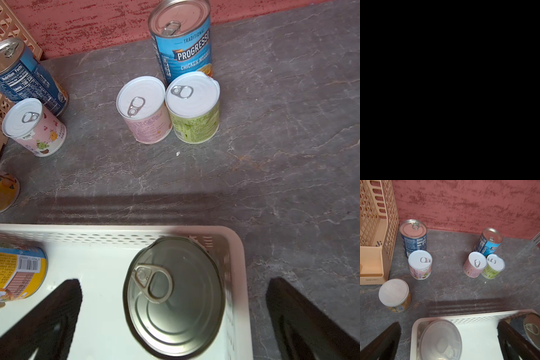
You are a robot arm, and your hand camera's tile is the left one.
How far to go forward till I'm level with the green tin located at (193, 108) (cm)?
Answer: About 21.5 cm.
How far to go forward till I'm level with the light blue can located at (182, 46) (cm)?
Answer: About 24.9 cm.
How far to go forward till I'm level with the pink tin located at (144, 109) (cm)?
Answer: About 23.4 cm.
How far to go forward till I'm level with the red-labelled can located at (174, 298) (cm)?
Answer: About 3.0 cm.
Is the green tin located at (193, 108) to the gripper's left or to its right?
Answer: Right.
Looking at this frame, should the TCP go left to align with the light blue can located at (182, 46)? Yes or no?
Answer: No.
